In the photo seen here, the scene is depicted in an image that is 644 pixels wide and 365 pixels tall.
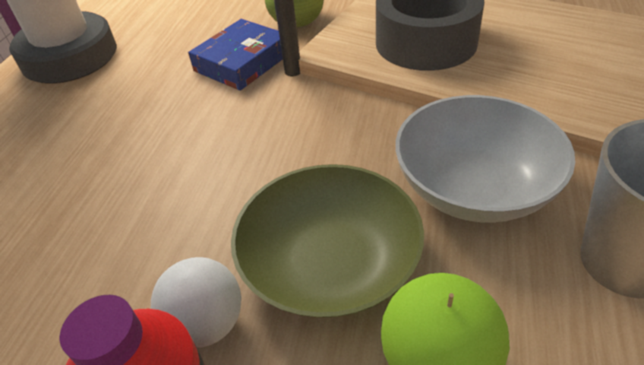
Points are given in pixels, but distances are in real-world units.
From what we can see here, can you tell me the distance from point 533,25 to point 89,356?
53.8 centimetres

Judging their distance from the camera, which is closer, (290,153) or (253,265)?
(253,265)

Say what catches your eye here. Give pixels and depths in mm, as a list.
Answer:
- ball (200,298): 305 mm
- bowl (484,157): 439 mm
- box (238,54): 547 mm

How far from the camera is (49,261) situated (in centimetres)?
40.1

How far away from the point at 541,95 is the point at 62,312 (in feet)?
1.437

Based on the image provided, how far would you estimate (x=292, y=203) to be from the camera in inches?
15.99

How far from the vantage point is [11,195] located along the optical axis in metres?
0.456

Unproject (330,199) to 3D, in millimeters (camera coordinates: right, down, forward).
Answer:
(7, 14, 410)

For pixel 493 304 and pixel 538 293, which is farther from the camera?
pixel 538 293

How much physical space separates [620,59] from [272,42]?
0.352 metres

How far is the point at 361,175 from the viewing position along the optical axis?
40.2cm

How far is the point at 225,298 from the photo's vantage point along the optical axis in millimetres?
314

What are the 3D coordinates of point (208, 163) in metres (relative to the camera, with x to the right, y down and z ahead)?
(-0.103, -0.018, 0.467)

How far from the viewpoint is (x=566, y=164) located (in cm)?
38.0

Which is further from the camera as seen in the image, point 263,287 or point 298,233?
point 298,233

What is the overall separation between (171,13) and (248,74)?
216mm

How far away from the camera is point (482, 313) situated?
27.2 centimetres

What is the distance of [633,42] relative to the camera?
1.713 ft
